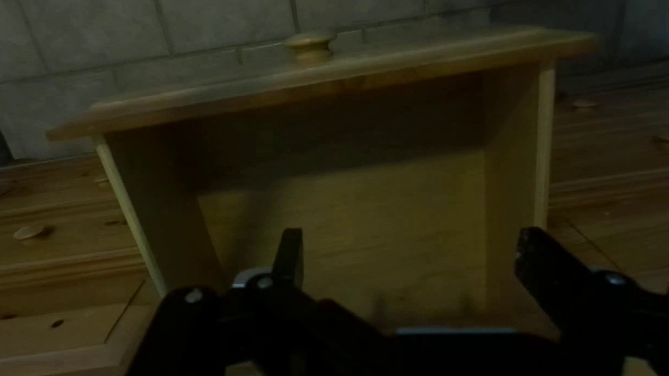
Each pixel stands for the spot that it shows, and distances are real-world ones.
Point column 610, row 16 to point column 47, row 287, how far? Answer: 1232 millimeters
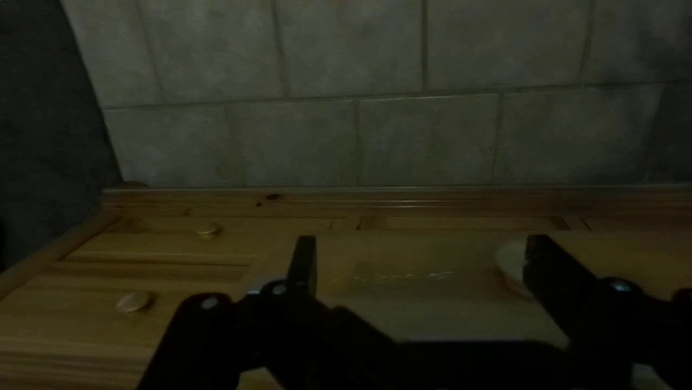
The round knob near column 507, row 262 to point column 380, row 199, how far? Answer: 326 millimeters
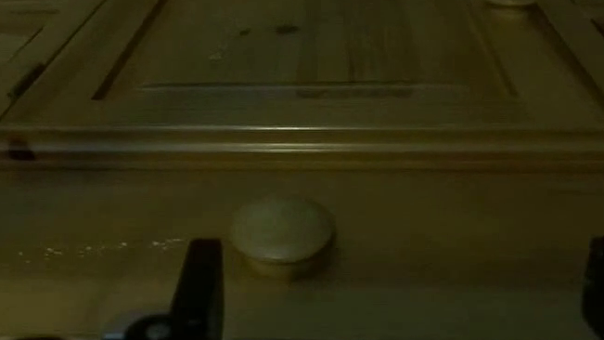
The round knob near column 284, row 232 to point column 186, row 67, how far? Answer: 236 millimeters
